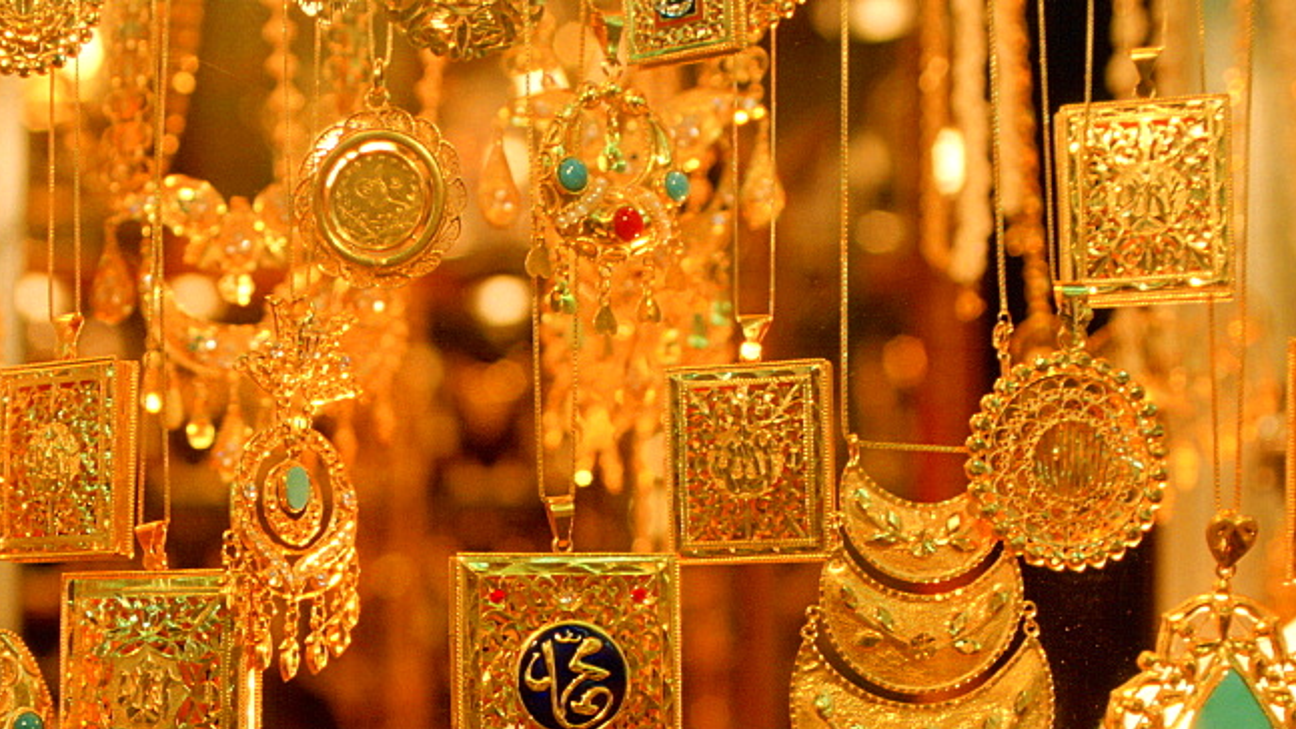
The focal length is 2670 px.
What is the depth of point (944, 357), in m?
0.673
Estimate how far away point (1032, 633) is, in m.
0.655
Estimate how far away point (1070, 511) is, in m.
0.637
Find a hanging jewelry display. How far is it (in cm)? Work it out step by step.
Position in the image: (295, 499)
Opposite edges: (287, 679), (299, 303)
Apparent span = sqrt((299 - 287)^2 + (679 - 303)^2) = 376 px
Physical span ≈ 9.0 cm
Distance from the camera = focal length * physical span / apparent span = 2670 * 9.0 / 376 = 63.9 cm
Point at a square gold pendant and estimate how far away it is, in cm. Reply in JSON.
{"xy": [565, 681], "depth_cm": 63.0}
